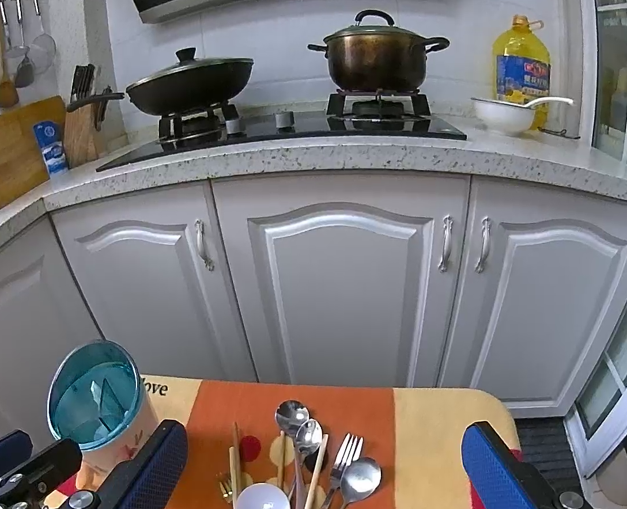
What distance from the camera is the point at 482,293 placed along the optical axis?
64.0 centimetres

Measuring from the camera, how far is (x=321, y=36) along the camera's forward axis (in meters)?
0.938

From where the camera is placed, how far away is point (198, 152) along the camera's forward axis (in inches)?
23.85

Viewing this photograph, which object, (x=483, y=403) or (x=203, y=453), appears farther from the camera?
(x=483, y=403)

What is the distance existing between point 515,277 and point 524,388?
14.04 inches

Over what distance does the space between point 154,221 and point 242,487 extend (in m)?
0.531

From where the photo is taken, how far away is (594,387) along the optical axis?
733 mm

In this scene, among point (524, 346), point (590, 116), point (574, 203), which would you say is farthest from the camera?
point (590, 116)

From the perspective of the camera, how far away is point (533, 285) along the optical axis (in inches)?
23.98

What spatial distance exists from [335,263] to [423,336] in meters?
0.250

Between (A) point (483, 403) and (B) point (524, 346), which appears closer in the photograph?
(A) point (483, 403)

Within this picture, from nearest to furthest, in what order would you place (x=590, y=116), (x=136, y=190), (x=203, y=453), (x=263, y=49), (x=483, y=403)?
1. (x=203, y=453)
2. (x=483, y=403)
3. (x=136, y=190)
4. (x=590, y=116)
5. (x=263, y=49)

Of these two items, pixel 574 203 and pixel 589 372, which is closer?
pixel 574 203

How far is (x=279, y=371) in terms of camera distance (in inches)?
32.57

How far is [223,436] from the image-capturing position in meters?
0.378

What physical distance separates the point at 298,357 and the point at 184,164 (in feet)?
1.606

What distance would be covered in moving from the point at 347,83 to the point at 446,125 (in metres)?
0.231

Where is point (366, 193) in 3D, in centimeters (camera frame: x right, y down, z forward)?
(8.6, -10.4, 58.3)

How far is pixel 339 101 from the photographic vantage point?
0.792m

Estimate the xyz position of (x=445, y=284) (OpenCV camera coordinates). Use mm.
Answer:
(250, 50, 644)

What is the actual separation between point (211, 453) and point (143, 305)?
526 mm

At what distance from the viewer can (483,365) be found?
72.8 cm

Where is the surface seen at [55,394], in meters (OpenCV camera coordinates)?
(-0.286, 0.135, 0.292)
